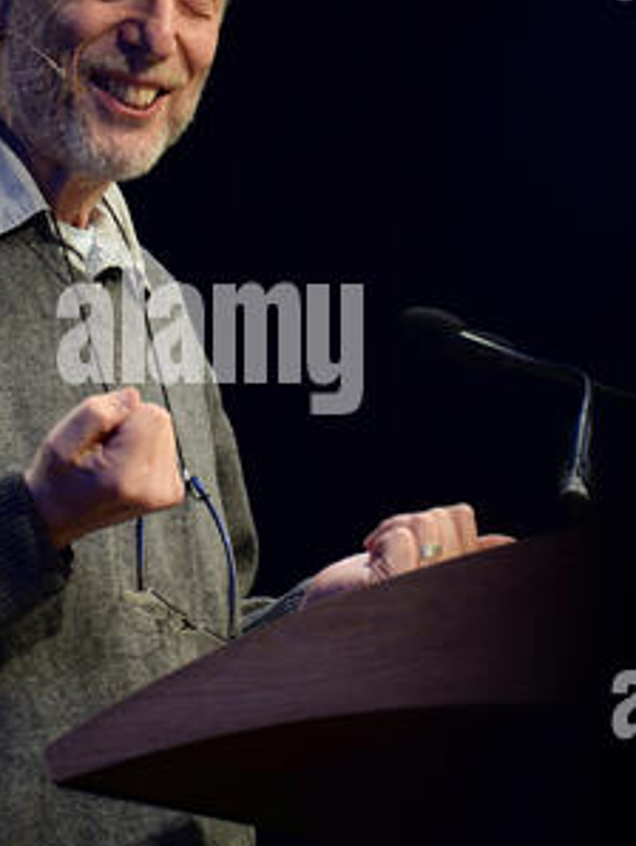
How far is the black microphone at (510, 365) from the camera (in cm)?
442.5
